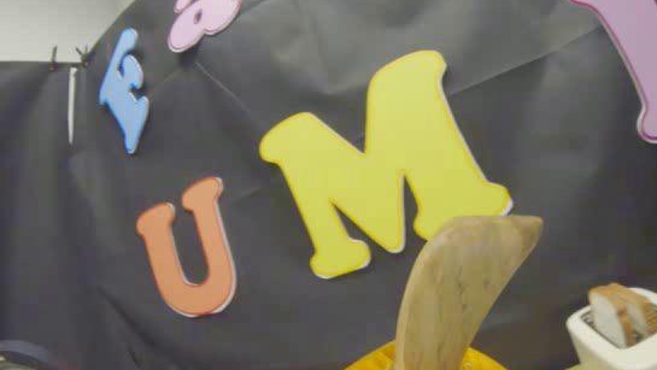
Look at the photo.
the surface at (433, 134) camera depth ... 558 millimeters
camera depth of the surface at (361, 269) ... 626 millimeters
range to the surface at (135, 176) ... 922 millimeters
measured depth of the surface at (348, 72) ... 637 millimeters
